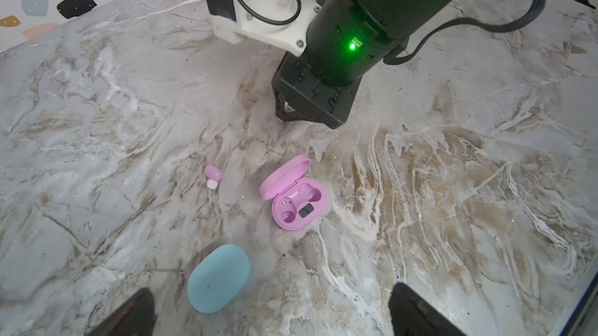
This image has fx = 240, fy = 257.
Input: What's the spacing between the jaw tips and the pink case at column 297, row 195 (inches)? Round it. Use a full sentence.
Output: The pink case at column 297, row 195 sits 6 inches from the gripper's fingertips.
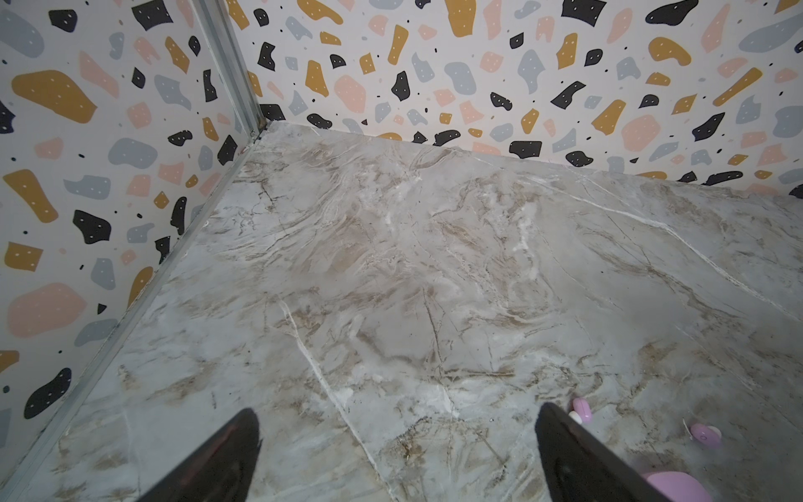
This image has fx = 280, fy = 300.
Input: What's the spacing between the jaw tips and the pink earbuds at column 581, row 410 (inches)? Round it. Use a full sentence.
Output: The pink earbuds at column 581, row 410 sit 11 inches from the gripper's fingertips.
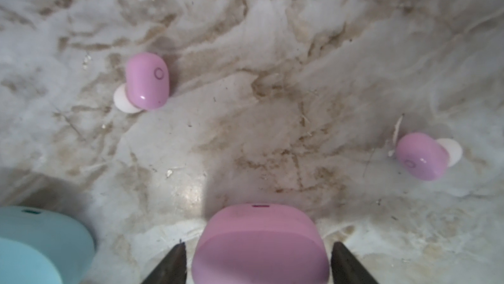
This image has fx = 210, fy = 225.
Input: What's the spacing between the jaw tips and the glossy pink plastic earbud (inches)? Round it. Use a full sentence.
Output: The glossy pink plastic earbud sits 3 inches from the gripper's fingertips.
